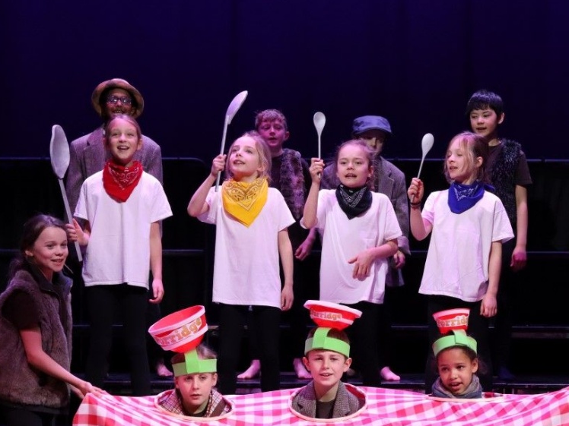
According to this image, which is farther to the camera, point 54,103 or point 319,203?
point 54,103

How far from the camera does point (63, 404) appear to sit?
6.83 m

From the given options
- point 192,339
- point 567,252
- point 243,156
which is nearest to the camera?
point 192,339

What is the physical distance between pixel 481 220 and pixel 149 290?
1.63m

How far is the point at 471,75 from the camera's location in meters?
11.0

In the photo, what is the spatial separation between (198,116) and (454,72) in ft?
5.09

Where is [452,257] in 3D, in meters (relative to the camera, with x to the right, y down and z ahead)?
(0.75, 0.20, 8.25)

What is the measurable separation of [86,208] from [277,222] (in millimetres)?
852

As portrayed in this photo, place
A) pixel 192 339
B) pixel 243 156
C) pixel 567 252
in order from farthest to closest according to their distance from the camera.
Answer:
1. pixel 567 252
2. pixel 243 156
3. pixel 192 339

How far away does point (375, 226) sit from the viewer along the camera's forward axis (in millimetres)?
8510

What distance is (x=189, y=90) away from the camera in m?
11.2

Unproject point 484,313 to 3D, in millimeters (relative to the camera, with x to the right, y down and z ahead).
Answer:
(877, 444, 8180)

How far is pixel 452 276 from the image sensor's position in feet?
27.0

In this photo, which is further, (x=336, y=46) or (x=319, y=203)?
(x=336, y=46)

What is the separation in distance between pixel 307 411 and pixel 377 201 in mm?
2079

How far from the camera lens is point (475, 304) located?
27.1 feet

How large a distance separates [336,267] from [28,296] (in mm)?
2030

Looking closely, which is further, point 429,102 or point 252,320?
point 429,102

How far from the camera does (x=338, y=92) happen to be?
11.1m

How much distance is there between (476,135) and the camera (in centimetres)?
862

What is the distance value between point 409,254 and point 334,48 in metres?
2.15

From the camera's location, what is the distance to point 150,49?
1116 cm

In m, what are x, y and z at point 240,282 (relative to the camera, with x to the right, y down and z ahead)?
(-0.19, 0.30, 8.07)
